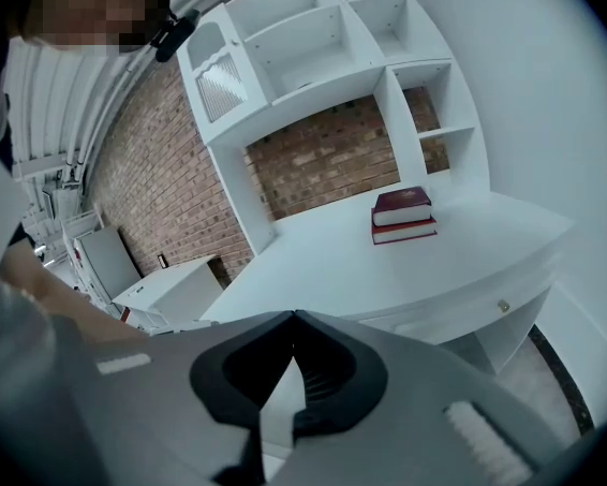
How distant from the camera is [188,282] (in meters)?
0.850

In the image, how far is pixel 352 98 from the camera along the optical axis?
53.3 centimetres

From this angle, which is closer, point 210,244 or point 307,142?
point 307,142

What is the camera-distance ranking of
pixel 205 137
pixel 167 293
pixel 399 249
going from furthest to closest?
pixel 167 293 → pixel 205 137 → pixel 399 249

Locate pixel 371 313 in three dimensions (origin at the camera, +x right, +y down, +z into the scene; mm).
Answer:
(113, 119, 251)

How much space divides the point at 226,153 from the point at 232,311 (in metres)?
0.637

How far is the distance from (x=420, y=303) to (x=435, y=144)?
2.773 feet

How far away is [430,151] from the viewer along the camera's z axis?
0.625 m

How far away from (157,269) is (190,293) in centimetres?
115.9

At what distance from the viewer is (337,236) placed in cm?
56.3

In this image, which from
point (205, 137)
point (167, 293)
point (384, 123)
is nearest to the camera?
point (205, 137)

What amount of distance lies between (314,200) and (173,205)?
110.9 cm

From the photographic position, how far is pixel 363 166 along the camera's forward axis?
2.386 feet

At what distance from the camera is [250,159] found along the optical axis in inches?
31.62

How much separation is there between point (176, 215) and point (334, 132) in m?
1.273

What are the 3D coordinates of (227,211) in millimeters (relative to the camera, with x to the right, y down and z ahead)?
(-488, -198, 969)

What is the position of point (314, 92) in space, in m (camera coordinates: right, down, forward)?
(0.044, -0.506, 0.421)

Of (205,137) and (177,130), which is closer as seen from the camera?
(205,137)

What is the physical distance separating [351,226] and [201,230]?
106.0cm

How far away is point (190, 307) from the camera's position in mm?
824

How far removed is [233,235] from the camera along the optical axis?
1.036 metres

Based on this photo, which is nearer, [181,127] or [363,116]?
[363,116]

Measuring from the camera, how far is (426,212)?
35.6 cm
